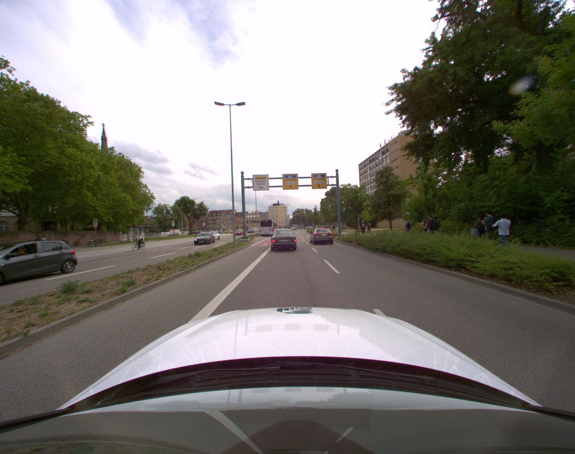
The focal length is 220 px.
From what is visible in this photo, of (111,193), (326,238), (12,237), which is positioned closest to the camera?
(326,238)

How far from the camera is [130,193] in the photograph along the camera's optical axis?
3656cm

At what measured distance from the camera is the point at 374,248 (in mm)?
11854

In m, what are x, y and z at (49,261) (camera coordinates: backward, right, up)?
(-8.70, -9.78, -1.43)

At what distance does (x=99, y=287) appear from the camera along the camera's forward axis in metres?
5.55

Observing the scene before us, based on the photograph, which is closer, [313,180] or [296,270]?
[296,270]

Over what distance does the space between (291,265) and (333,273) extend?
198cm

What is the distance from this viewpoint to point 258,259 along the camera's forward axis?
10.4 m

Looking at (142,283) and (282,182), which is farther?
(282,182)

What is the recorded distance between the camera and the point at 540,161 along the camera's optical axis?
12.6 m

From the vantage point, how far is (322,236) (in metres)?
17.9

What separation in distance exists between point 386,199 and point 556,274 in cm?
3305

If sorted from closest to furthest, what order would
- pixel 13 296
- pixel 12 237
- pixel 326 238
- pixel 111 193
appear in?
1. pixel 13 296
2. pixel 326 238
3. pixel 12 237
4. pixel 111 193

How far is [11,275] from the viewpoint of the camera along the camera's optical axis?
294 inches

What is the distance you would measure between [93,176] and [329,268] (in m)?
25.2

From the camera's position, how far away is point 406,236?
923 centimetres

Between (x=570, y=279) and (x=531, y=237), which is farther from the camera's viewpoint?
(x=531, y=237)

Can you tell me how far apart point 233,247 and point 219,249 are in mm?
1677

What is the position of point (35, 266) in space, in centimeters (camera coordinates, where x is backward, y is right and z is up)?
(-818, -974, -153)

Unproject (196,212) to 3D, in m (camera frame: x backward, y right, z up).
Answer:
(-59.39, -26.23, 3.50)

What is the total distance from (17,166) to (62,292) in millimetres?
19282

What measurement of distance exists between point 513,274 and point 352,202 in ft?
40.4

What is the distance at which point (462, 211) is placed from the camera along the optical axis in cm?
1448
